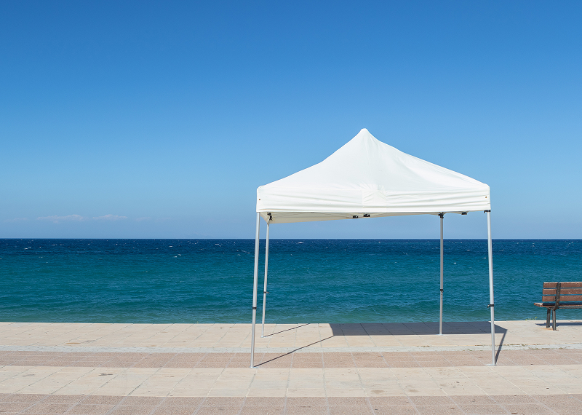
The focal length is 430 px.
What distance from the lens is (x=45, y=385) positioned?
18.3ft

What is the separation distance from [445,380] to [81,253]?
67250 millimetres

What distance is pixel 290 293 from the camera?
22.4 metres

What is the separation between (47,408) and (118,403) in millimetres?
737

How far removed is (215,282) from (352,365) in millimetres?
22639

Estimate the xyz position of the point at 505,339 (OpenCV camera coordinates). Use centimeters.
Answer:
(404, 249, 816)

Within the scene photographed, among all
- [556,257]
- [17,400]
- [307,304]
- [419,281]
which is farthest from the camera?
[556,257]

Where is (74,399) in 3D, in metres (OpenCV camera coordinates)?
(-2.55, 2.26, 5.09)

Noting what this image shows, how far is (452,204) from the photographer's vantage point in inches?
255

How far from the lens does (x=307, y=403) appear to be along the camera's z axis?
494 cm

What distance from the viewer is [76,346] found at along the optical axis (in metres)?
7.82

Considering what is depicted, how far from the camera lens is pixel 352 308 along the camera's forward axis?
17.0 metres

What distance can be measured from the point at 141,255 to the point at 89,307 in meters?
46.0

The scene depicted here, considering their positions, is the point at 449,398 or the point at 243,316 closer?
the point at 449,398

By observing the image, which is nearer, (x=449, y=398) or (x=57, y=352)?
(x=449, y=398)

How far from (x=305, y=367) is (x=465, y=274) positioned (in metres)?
29.2

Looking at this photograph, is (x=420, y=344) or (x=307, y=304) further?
(x=307, y=304)

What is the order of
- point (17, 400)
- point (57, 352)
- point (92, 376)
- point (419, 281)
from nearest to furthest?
point (17, 400) → point (92, 376) → point (57, 352) → point (419, 281)

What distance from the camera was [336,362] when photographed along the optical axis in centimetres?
666

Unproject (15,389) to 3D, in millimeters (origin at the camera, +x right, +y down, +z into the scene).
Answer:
(-3451, 2275, 5418)

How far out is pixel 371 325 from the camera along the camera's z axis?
9.91 metres

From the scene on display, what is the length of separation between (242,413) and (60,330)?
6532 mm

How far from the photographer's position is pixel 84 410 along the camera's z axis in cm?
473
